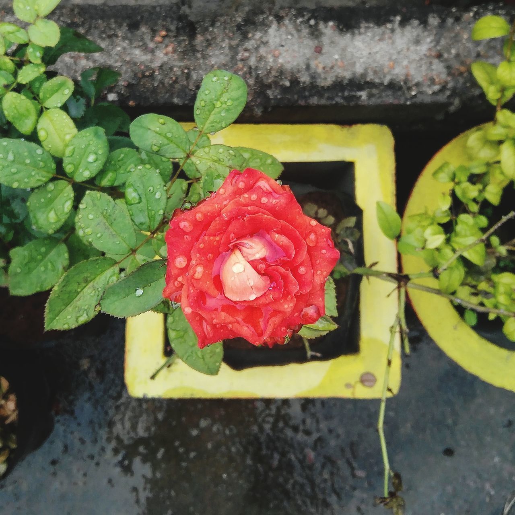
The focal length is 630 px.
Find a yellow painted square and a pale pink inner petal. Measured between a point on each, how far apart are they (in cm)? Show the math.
Yellow painted square: pixel (372, 292), depth ≈ 63.1 cm
Pale pink inner petal: pixel (241, 279), depth ≈ 32.3 cm
Difference across the image ≈ 12.5 cm
Depth difference = 63.1 - 32.3 = 30.8 cm
Distance = √(difference across the image² + depth difference²) = √(12.5² + 30.8²) = 33.2 cm
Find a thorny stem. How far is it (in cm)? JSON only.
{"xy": [383, 406], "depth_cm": 54.0}
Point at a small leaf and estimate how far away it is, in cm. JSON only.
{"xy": [79, 293], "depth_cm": 39.3}
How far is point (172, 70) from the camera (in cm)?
56.3
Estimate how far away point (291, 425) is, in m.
0.771
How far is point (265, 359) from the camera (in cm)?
61.1
